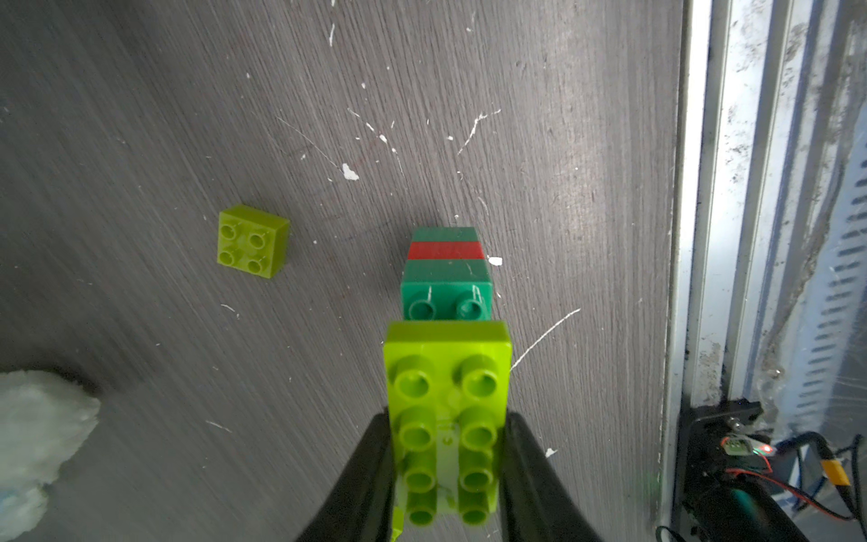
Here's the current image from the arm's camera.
what correction lines the end effector up with the long lime-green brick @ <448, 357>? horizontal and vertical
In centimeters, please. Reply in plain English.
0.1 cm right and 4.2 cm up to line up with the long lime-green brick @ <448, 357>.
Say the depth of the long lime-green brick @ <448, 357>. In centimeters, please. Tell me briefly.
Estimated at 6.4 cm.
